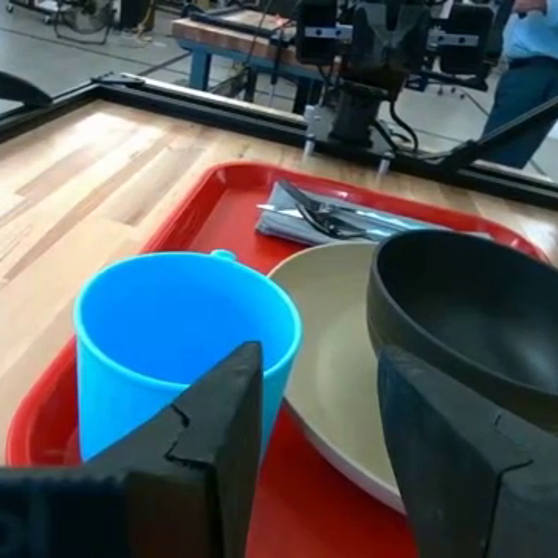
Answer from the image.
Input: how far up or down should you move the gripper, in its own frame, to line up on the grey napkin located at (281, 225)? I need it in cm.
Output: Go 5.4 centimetres down.
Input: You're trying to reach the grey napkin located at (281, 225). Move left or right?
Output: The grey napkin located at (281, 225)? left.
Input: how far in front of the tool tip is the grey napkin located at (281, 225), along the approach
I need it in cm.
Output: 36.1 centimetres in the pointing direction.
